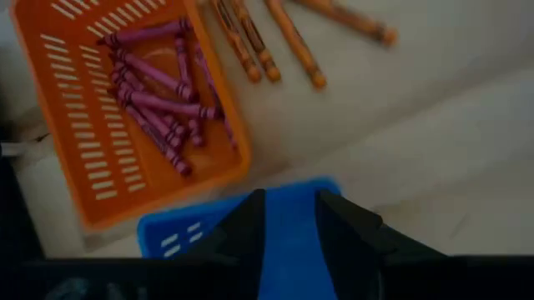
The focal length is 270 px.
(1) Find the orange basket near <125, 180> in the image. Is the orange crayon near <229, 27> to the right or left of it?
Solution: Right
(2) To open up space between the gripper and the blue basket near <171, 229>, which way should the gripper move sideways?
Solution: Right
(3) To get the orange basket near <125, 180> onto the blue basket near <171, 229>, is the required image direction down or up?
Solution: Down
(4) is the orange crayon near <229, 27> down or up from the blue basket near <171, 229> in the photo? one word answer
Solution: Up
